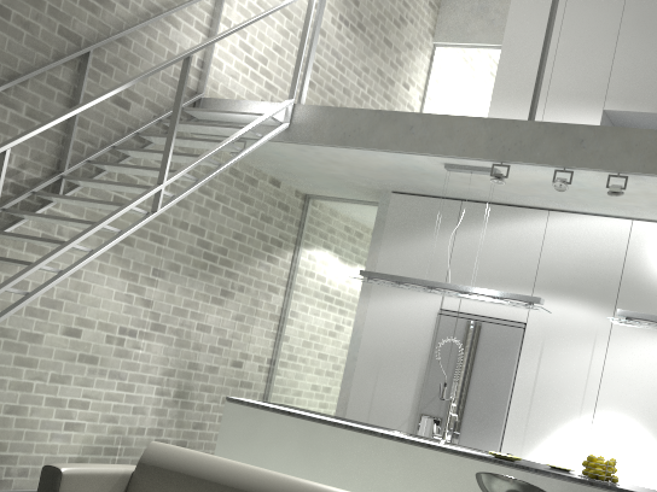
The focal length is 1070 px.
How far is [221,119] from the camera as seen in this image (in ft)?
28.4

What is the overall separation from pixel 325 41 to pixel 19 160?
4.33 m

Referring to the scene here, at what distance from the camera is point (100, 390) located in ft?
26.9

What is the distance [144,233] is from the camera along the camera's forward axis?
844 cm

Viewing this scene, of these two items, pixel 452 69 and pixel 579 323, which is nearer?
pixel 579 323

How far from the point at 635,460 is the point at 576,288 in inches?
56.3

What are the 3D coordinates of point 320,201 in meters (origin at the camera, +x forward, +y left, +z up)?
(10.65, 0.08, 0.43)

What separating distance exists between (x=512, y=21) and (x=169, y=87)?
185 inches

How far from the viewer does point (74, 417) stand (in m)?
7.94

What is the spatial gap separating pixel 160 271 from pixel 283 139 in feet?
4.85

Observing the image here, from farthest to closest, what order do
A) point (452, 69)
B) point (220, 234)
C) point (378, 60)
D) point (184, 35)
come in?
1. point (452, 69)
2. point (378, 60)
3. point (220, 234)
4. point (184, 35)

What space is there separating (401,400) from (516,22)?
470 cm

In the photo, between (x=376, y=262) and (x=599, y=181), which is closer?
(x=599, y=181)

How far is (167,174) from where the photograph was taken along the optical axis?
7077 millimetres

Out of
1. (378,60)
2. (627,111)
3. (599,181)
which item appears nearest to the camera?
(599,181)

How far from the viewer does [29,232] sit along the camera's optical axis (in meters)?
7.29

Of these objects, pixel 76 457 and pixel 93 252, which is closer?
pixel 93 252

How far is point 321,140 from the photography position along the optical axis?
326 inches

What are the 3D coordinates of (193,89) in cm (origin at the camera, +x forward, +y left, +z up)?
(881, 110, 127)

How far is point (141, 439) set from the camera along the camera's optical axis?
875cm

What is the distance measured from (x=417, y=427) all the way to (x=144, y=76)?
3.95 m

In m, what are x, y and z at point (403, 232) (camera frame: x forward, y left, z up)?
(9.48, -0.66, 0.12)

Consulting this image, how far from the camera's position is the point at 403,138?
7982 millimetres
